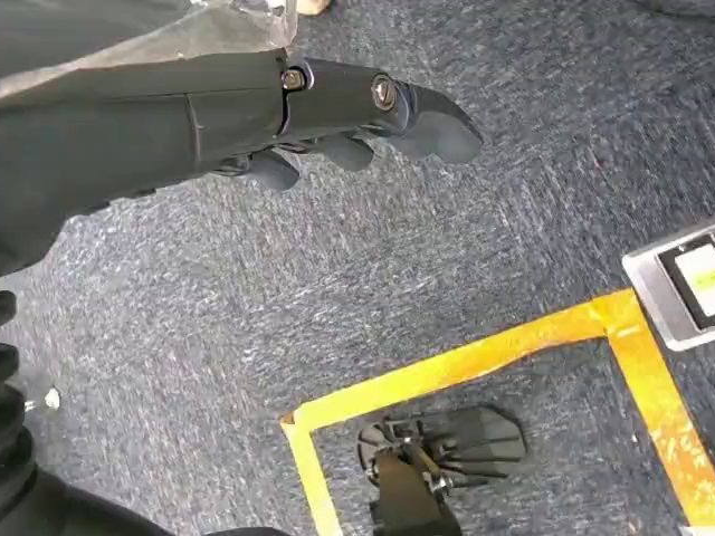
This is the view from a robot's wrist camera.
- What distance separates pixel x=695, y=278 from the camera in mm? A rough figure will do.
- The distance between the lens and pixel x=695, y=278 is 547 millimeters.
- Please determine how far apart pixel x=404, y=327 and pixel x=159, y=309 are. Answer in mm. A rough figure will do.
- Pixel x=404, y=327 and pixel x=159, y=309 sit about 524 millimeters from each other.
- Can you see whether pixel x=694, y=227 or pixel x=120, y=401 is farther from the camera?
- Ranking pixel x=694, y=227 and pixel x=120, y=401 by depth, the farther comes out as pixel x=120, y=401.
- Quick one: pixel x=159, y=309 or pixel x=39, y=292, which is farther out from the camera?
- Looking at pixel x=39, y=292 and pixel x=159, y=309, the one further back is pixel x=39, y=292.
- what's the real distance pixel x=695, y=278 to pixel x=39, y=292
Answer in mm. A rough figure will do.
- Measured point to point, pixel x=695, y=278 and pixel x=39, y=292 are 1300 millimeters apart.
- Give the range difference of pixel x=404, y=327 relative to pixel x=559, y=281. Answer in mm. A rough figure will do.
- The depth of pixel x=404, y=327 exceeds that of pixel x=559, y=281 by 95 millimeters.
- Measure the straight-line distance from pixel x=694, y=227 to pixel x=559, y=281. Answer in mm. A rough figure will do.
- The estimated distance from pixel x=559, y=281 to pixel x=694, y=227 is 151 millimeters.
